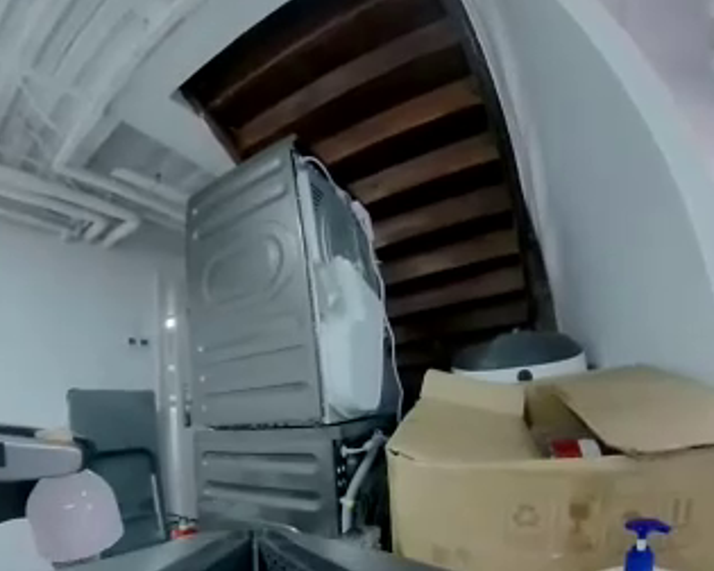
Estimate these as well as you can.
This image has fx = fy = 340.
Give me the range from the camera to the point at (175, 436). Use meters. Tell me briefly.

The distance from the camera to the point at (175, 436) is 2.11m.

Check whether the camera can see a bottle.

yes

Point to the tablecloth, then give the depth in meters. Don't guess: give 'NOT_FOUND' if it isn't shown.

NOT_FOUND

